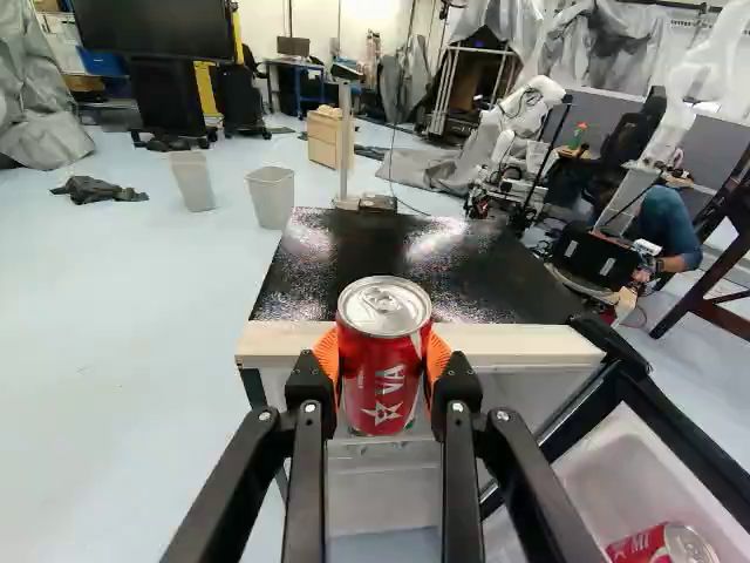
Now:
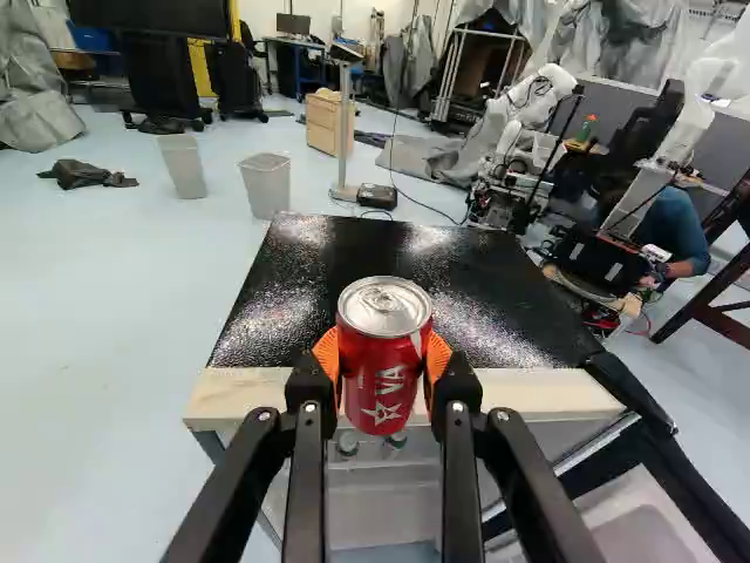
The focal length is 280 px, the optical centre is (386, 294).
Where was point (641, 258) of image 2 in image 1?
[632, 252]
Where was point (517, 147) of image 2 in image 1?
[511, 155]
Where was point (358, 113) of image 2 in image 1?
[357, 128]
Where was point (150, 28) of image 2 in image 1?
[159, 52]
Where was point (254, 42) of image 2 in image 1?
[256, 64]
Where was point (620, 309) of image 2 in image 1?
[616, 302]
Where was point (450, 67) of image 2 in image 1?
[445, 83]
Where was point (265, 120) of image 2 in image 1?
[268, 137]
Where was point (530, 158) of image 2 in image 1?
[524, 165]
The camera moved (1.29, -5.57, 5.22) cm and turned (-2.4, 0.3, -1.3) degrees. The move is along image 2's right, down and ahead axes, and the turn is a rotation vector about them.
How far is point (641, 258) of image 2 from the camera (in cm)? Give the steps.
In image 1: (632, 252)
Lens distortion: small
With the camera's turn undone = (632, 252) rotated by (2.4, -0.3, 1.3) degrees = (632, 246)
Disparity in y = 246 - 258 = -12 px
Pixels from centre = 246 - 294 = -48 px
Depth = (focal length * move down - pixels from centre * move ahead) / disparity = (280 * (-5.57) - (-48) * 5.22) / (-12) = (-1559.6 - (-250.56)) / (-12) = -1309.04 / (-12) = 109.1 cm
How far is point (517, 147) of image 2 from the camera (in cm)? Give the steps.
In image 1: (511, 155)
Lens distortion: small
With the camera's turn undone = (511, 155) rotated by (2.4, -0.3, 1.3) degrees = (515, 143)
Disparity in y = 143 - 147 = -4 px, too small to triangulate
Depth: about 236.1 cm
